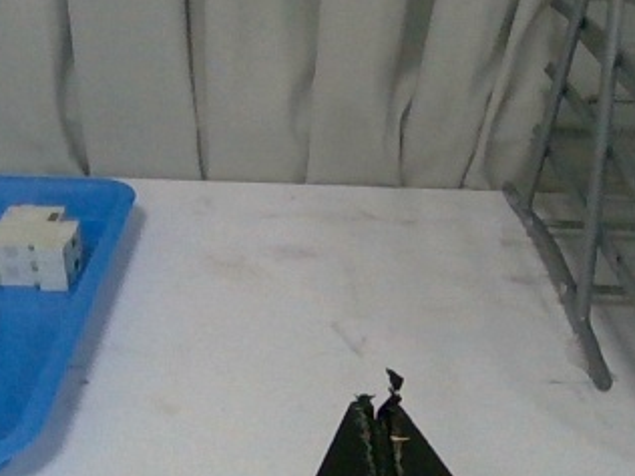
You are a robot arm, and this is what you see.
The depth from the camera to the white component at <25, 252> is 57.0 cm.
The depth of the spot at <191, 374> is 51.5 cm.
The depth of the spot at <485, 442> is 47.9 cm.
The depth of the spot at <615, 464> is 46.9 cm.
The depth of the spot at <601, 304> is 60.7 cm.
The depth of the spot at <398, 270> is 63.8 cm.
